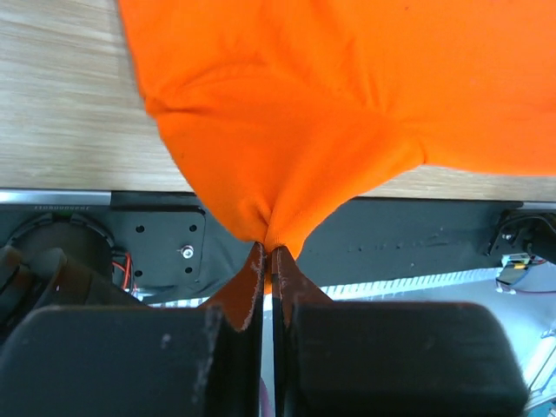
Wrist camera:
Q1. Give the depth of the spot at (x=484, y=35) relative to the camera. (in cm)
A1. 29.1 centimeters

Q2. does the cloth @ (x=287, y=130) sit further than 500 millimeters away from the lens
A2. no

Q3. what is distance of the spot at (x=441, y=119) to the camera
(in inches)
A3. 11.9 inches

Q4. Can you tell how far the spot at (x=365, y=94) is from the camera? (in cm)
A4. 26.8 centimeters

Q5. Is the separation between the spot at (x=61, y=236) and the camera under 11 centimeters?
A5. no

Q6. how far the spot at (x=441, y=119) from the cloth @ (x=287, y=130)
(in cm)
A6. 15.1 centimeters

